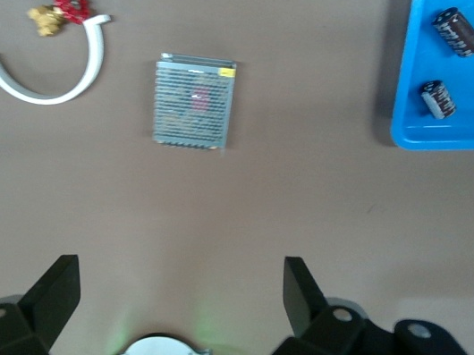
What's the depth of the perforated metal box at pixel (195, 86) in this frame? Answer in millimetres. Use a full sentence.
In this image, the depth of the perforated metal box is roughly 454 millimetres.
What's the depth of the red valve in this frame? Answer in millimetres. Use a full sentence.
In this image, the depth of the red valve is roughly 421 millimetres.
is the red valve on the gripper's right side
No
Does the hand's line of travel pass the perforated metal box at a distance of 50 millimetres or less?
No
